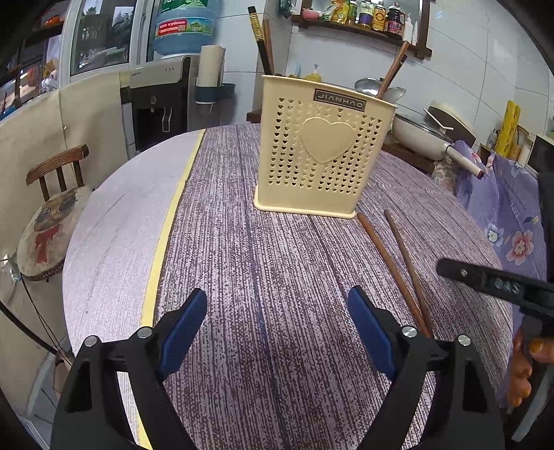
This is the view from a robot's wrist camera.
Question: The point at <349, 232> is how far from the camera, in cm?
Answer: ~24.6 cm

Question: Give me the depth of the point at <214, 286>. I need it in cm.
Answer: ~16.9 cm

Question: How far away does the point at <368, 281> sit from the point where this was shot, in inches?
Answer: ~7.5 in

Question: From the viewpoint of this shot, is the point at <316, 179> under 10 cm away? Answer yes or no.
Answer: No

